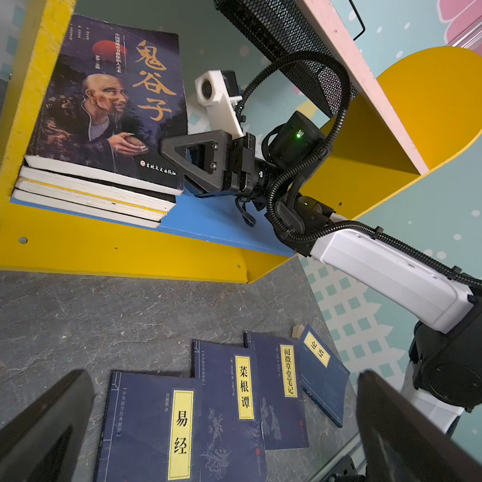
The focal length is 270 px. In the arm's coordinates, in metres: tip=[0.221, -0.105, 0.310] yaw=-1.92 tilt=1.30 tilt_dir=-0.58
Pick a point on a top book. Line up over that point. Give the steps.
Top book: at (113, 103)
Going straight down, the gripper lands at: (17, 465)
Offset right in the image ≈ -0.073 m, ignoring height (the point only appears right of the landing spot because of the viewpoint)
Offset up in the image ≈ 0.256 m
Image right, in the arm's axes = (cos(yaw), sin(yaw)) = (cos(-1.92), sin(-1.92)) = (-0.342, -0.940)
Image up, in the arm's axes = (-sin(yaw), cos(yaw)) = (0.940, -0.342)
Move = offset right × image right + offset up × image up = -0.073 × (-0.342, -0.940) + 0.256 × (0.940, -0.342) = (0.266, -0.019) m
New position = tip + move = (0.221, -0.105) + (0.266, -0.019) = (0.487, -0.124) m
Distance to move = √(0.266² + (-0.019)²) = 0.267 m
Lined up before the move (within 0.02 m)? 0.267 ≥ 0.02, so no
